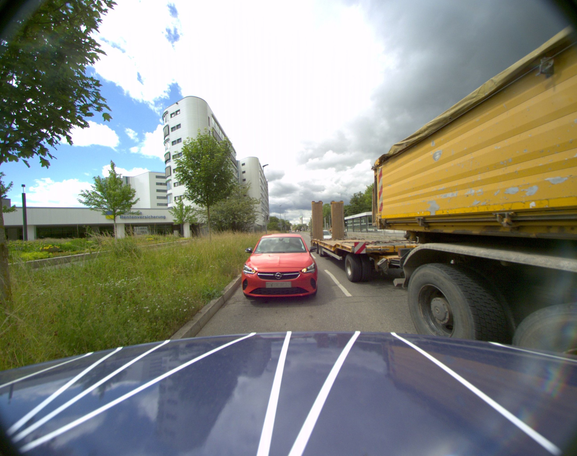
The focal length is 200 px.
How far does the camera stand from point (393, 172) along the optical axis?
292 cm

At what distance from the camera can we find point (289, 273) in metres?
4.13

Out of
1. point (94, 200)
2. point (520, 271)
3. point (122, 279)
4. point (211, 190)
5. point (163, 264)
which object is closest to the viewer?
point (520, 271)

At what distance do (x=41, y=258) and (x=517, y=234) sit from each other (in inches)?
660

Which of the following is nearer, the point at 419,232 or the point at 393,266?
the point at 419,232

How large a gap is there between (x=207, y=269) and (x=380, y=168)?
540 centimetres

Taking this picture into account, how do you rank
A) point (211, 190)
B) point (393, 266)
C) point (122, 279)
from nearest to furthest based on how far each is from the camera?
point (393, 266), point (122, 279), point (211, 190)

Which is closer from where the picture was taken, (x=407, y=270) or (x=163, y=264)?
(x=407, y=270)

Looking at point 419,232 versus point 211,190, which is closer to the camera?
point 419,232

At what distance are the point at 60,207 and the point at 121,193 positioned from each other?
24.2 meters

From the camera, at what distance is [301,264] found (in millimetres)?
4568

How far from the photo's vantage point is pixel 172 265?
575 cm

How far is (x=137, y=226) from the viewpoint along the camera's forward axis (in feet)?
132

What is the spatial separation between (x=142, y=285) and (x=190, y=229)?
37284 millimetres

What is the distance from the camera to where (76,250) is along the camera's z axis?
1285 cm

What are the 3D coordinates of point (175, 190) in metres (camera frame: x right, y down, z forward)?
(-26.87, -9.44, 47.74)

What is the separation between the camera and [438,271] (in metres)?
2.77

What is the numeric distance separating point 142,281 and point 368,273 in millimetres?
5841

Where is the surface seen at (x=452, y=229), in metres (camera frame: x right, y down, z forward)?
(1.61, -0.01, 2.00)

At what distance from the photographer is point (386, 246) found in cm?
608

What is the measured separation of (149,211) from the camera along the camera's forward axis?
3486 cm

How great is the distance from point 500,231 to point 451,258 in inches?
41.6

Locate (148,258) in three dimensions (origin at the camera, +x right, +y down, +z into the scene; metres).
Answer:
(-4.35, 0.86, 6.25)
